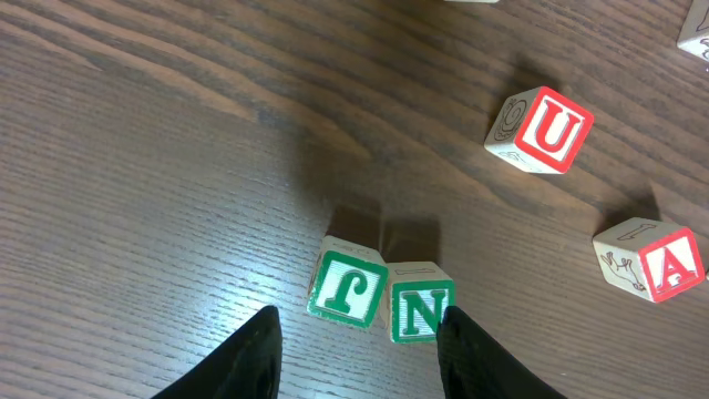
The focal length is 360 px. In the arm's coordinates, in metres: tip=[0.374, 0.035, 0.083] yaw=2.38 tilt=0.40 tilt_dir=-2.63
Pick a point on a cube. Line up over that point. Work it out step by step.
Cube: pixel (350, 273)
Going straight down, the gripper lands at: (337, 267)
Gap right in the picture ≈ 0.006 m
Gap up in the picture ≈ -0.002 m
Picture right, in the arm's axes = (cos(yaw), sin(yaw)) = (cos(2.38), sin(2.38)) = (-0.724, 0.690)
Picture up, in the arm's axes = (-sin(yaw), cos(yaw)) = (-0.690, -0.724)
Move = gap right × picture right + gap up × picture up = 0.006 × (-0.724, 0.690) + (-0.002) × (-0.690, -0.724) = (-0.003, 0.006) m
New position = tip + move = (0.374, 0.035) + (-0.003, 0.006) = (0.371, 0.041) m
Length of the move = √((-0.003)² + 0.006²) = 0.007 m
Lined up before moving (within 0.02 m)? 0.007 < 0.02, so yes
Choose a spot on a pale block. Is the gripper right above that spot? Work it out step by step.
Pale block: pixel (690, 38)
Going straight down, the gripper lands at: (337, 267)
Gap right in the picture ≈ 0.187 m
Gap up in the picture ≈ 0.114 m
Picture right, in the arm's axes = (cos(yaw), sin(yaw)) = (cos(2.38), sin(2.38)) = (-0.724, 0.690)
Picture up, in the arm's axes = (-sin(yaw), cos(yaw)) = (-0.690, -0.724)
Move = gap right × picture right + gap up × picture up = 0.187 × (-0.724, 0.690) + 0.114 × (-0.690, -0.724) = (-0.214, 0.046) m
New position = tip + move = (0.374, 0.035) + (-0.214, 0.046) = (0.160, 0.081) m
Length of the move = √((-0.214)² + 0.046²) = 0.219 m
Lined up (within 0.02 m)? 0.219 ≥ 0.02, so no
